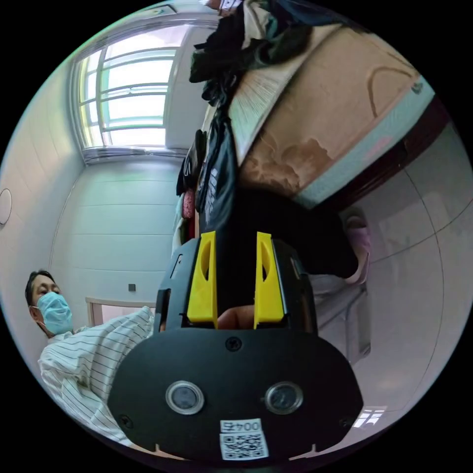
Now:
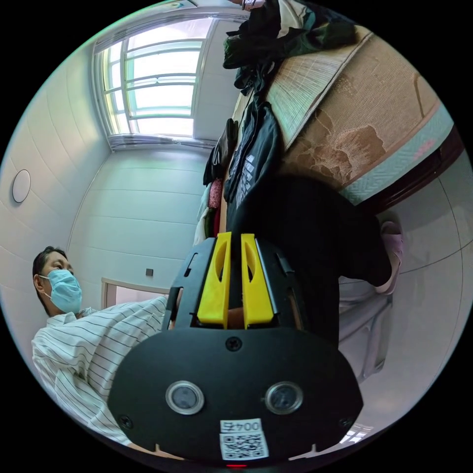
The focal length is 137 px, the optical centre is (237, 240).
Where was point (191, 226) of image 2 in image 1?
[168, 237]
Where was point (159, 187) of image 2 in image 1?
[134, 200]
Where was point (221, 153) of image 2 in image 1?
[192, 164]
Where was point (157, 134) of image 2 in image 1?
[130, 145]
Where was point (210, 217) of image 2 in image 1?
[185, 227]
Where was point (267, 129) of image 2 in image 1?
[226, 145]
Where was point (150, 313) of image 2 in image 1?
[135, 323]
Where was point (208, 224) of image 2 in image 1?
[183, 235]
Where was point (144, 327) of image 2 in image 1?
[131, 335]
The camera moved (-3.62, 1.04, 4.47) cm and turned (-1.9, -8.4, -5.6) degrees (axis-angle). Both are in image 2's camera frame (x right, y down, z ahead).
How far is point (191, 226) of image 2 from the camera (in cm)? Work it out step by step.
In image 1: (168, 237)
Lens distortion: too large to triangulate
Estimated depth ~ 204.3 cm
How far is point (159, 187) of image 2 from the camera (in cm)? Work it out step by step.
In image 1: (134, 200)
Lens distortion: too large to triangulate
Estimated depth ~ 205.7 cm
